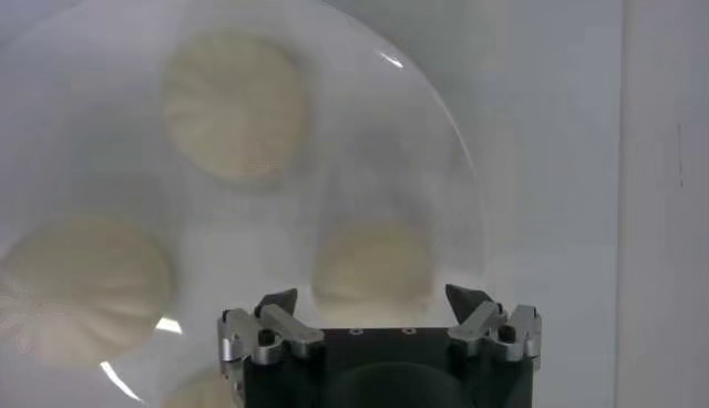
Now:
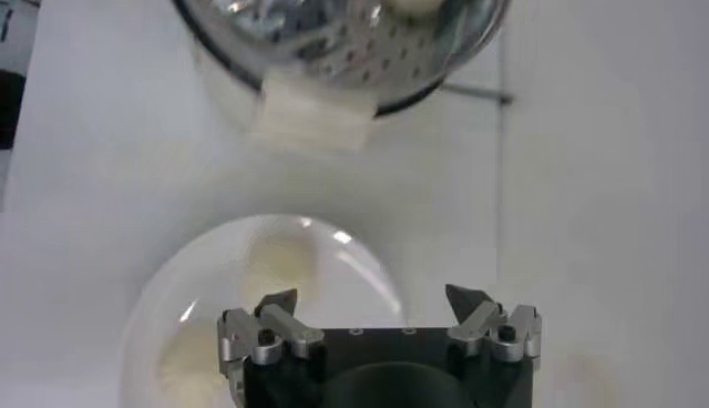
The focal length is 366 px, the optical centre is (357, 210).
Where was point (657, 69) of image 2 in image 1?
out of view
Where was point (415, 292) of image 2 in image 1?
[494, 143]
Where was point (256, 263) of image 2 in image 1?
[190, 90]
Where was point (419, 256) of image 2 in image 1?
[497, 80]
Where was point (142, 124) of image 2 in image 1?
out of view
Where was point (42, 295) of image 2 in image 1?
out of view
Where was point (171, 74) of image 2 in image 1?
out of view
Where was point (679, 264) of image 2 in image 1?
out of view
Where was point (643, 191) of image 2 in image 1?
out of view
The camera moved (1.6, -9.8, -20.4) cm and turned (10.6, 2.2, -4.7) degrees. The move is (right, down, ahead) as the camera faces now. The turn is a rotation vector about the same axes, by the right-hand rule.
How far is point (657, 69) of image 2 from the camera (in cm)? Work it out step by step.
Same point in image 1: out of view, so can't triangulate
Depth: about 66.5 cm
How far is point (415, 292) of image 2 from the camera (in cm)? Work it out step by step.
Same point in image 1: (494, 143)
Lens distortion: small
With the camera's turn undone = (494, 143) rotated by (-10.6, -2.2, 4.7) degrees = (479, 222)
Shift in y = 222 - 292 = -70 px
Pixels from centre = 222 - 210 = 12 px
Depth = (focal length * move down - pixels from centre * move ahead) / shift = (366 * (-9.8) - 12 * (-20.4)) / (-70) = (-3586.8 - (-244.8)) / (-70) = -3342 / (-70) = 47.7 cm
